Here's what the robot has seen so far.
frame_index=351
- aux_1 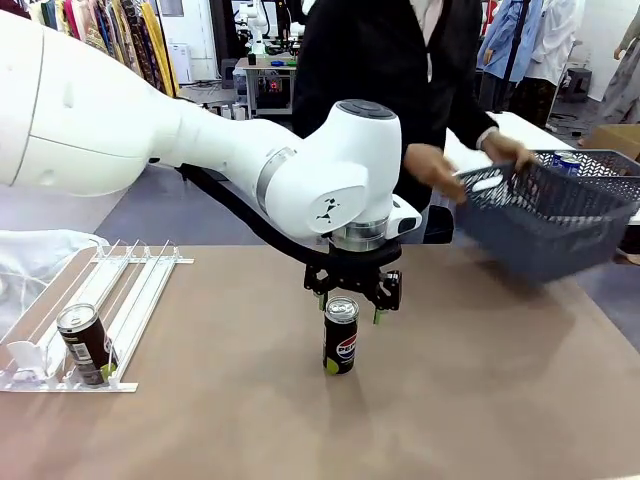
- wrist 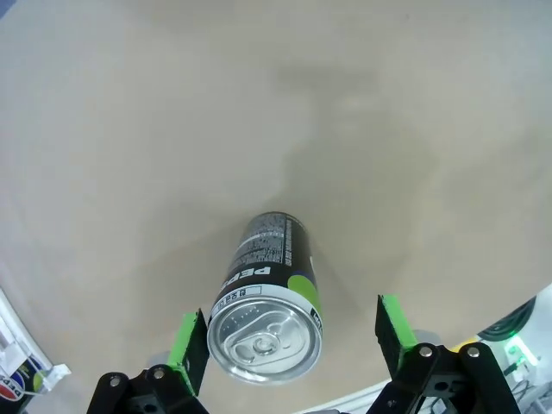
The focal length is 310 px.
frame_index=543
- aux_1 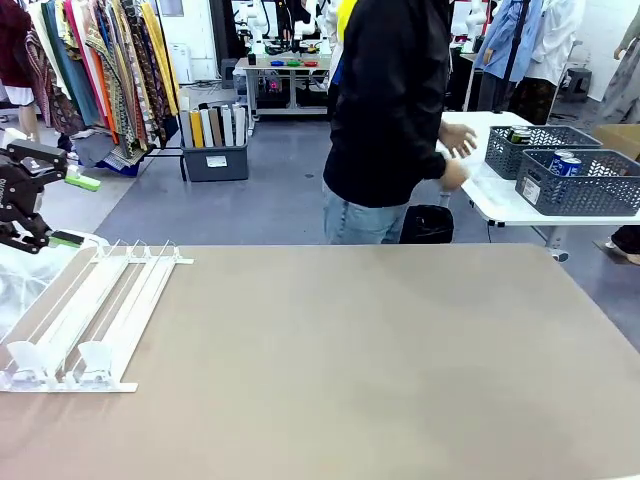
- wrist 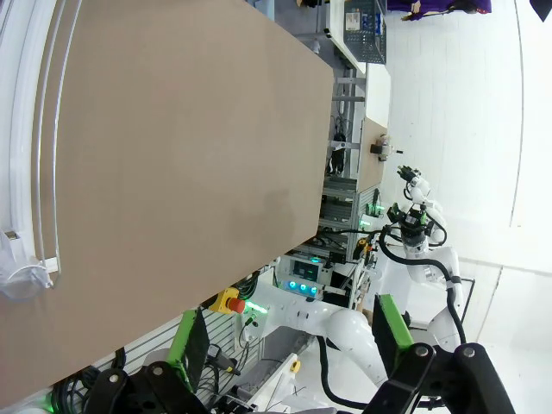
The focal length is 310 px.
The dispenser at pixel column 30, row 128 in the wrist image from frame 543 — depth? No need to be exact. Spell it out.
Twenty-four centimetres.

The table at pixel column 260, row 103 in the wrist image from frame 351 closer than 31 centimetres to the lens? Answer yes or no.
Yes.

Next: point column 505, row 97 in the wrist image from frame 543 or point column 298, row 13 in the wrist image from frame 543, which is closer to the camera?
Point column 298, row 13 in the wrist image from frame 543.

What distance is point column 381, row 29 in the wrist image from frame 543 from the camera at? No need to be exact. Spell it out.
One hundred fifteen centimetres.

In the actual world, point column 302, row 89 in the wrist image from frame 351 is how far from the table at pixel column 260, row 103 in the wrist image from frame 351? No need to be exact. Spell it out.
Four centimetres.

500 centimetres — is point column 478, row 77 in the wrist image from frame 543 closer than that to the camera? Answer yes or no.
Yes.

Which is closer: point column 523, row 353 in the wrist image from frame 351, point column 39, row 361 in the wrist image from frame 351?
Point column 39, row 361 in the wrist image from frame 351.

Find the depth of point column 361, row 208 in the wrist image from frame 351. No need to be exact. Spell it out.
Twenty-six centimetres.

